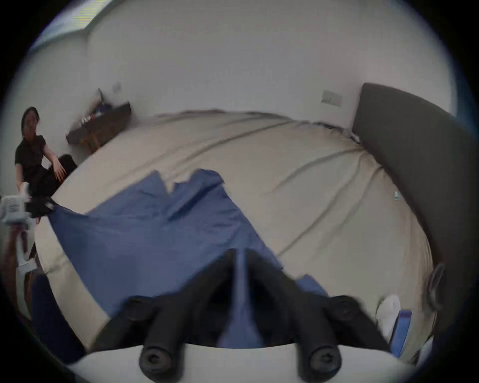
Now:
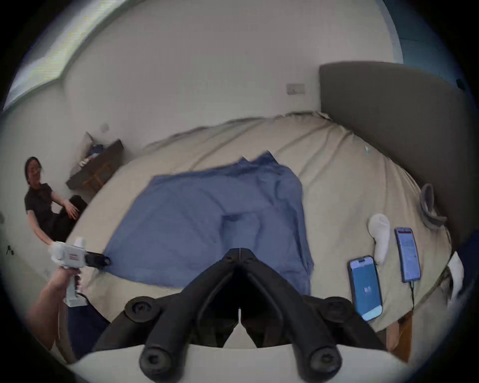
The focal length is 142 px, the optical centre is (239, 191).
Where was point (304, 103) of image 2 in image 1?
[337, 117]
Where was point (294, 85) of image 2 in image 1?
[332, 94]
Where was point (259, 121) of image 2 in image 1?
[283, 121]
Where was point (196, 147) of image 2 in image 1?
[202, 133]
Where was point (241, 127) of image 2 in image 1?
[261, 123]
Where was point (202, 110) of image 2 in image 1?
[223, 92]
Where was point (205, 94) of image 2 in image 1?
[230, 76]
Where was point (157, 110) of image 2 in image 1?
[173, 81]
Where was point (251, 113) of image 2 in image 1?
[276, 110]
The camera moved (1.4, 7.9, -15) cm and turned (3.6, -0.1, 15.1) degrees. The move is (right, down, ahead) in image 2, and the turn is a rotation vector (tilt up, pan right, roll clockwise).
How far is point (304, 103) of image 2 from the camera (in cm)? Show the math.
Same point in image 1: (337, 117)
Lens distortion: too large to triangulate
Estimated depth ≈ 109.0 cm
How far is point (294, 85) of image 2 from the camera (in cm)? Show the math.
Same point in image 1: (332, 94)
Lens distortion: too large to triangulate
Estimated depth ≈ 98.0 cm
